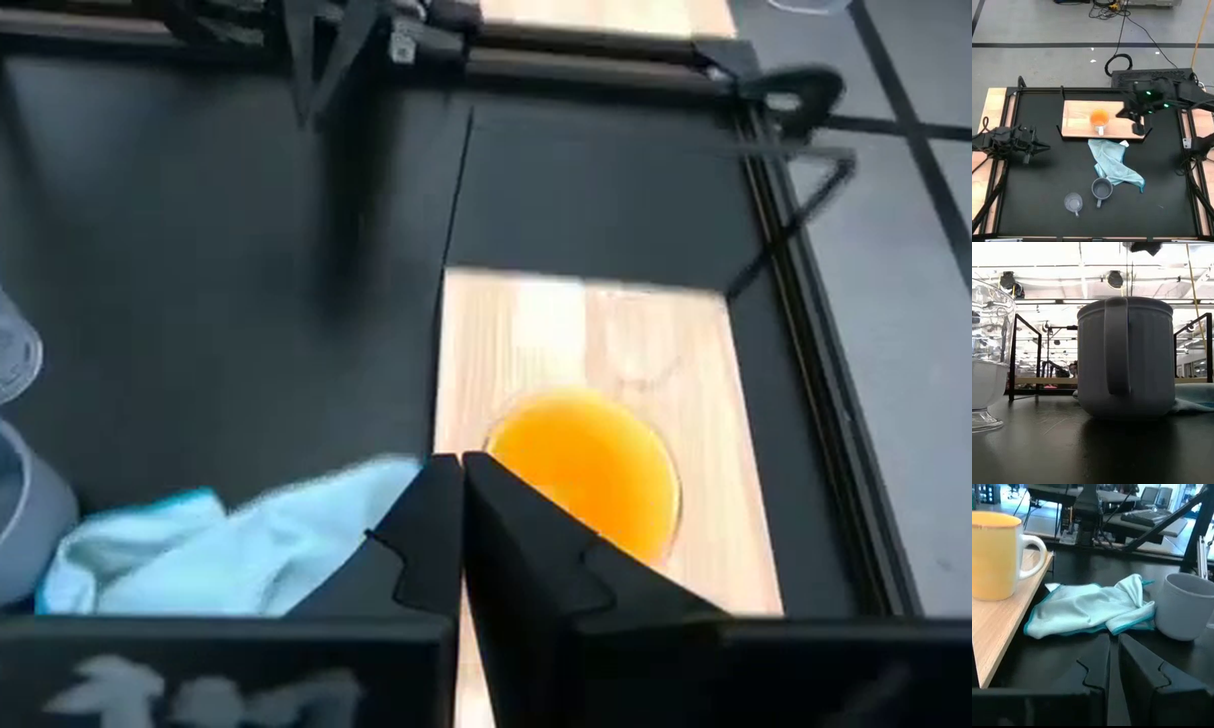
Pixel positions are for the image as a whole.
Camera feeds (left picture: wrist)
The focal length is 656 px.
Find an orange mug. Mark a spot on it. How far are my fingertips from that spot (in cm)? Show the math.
Where the fingertips would meet: pixel (459, 478), depth ≈ 10.9 cm
Orange mug: pixel (584, 472), depth ≈ 28.0 cm
Ahead = object depth - fingertip depth = 28.0 - 10.9 = 17.1 cm
Right of the fingertips ≈ 7.0 cm
Down from the fingertips ≈ 2.7 cm
Straight-line distance = √(ahead² + right² + down²) = √(17.1² + 7.0² + 2.7²) = 18.7 cm
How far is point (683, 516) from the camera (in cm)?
37.8
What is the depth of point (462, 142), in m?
0.567
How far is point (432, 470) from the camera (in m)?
0.096
